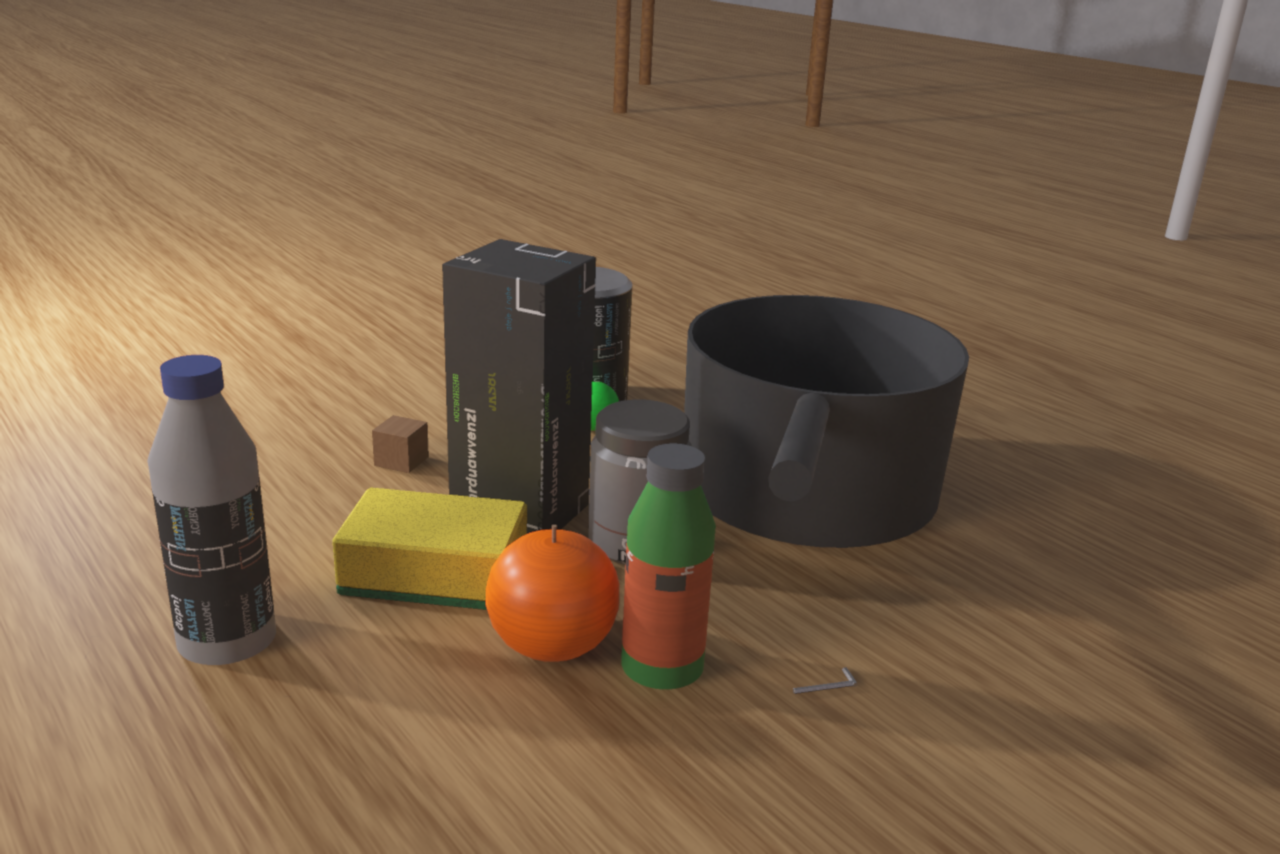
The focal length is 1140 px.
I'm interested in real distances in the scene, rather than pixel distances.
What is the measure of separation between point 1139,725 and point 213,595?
0.510 meters

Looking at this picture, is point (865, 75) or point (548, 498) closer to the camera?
point (548, 498)

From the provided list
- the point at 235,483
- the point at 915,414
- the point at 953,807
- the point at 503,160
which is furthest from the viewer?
the point at 503,160

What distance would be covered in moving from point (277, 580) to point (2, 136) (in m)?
1.464

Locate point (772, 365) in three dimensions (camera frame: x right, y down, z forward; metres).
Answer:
(0.108, -0.050, 0.926)

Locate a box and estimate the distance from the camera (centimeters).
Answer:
(520, 377), 71.8 centimeters

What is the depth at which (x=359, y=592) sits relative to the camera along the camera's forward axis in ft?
2.291

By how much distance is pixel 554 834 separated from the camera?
1.749 feet

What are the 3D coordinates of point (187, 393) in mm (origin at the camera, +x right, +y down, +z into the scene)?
(-230, -17, 578)

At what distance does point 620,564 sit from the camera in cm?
74.8

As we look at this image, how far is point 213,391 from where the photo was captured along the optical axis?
585mm

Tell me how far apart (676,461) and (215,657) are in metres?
0.281

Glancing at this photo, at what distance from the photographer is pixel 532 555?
2.053ft

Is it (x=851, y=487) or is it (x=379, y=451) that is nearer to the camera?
(x=851, y=487)

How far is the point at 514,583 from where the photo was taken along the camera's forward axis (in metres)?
0.619

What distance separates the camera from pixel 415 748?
58.1cm

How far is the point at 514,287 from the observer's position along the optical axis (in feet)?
2.278

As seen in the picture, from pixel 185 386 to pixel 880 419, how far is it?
0.419m
